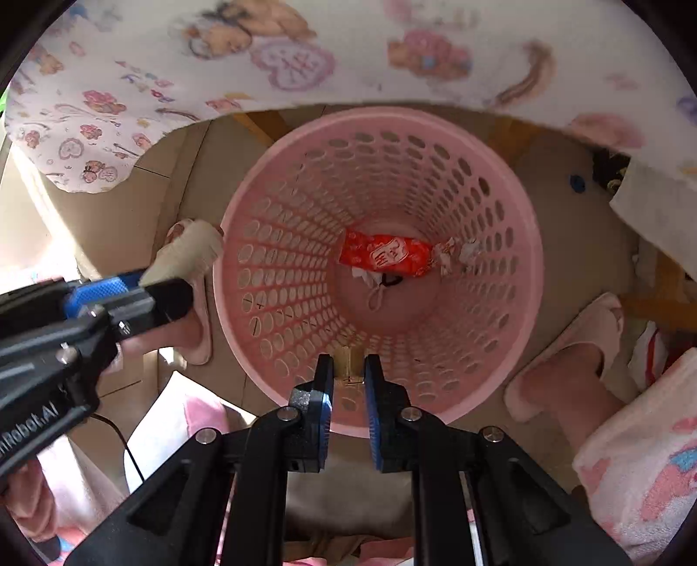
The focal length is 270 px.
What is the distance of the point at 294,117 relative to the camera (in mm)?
386

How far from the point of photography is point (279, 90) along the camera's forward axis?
0.075 m

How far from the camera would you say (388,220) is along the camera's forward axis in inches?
14.39

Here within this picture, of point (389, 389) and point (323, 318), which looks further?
point (323, 318)

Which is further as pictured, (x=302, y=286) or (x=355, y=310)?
(x=355, y=310)

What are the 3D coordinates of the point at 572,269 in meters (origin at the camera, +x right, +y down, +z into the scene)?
(0.354, -0.038, 0.313)

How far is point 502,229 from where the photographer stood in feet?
0.587

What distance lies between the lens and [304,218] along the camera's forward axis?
0.890 ft

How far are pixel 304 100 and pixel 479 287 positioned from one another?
22.0 centimetres

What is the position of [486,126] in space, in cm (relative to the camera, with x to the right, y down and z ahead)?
(22.4, -27.0, 32.8)

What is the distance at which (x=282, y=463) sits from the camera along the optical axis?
0.062 m

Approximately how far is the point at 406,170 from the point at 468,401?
0.207 meters

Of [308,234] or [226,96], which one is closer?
[226,96]

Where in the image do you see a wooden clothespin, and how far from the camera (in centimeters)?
(349, 364), 11.9 centimeters

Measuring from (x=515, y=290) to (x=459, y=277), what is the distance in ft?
0.423

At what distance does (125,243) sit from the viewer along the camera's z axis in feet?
1.130

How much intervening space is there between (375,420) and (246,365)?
143mm

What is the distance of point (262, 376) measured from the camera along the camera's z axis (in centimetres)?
19.5

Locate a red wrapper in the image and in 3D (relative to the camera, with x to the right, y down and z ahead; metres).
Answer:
(384,255), at (0.048, -0.051, 0.358)
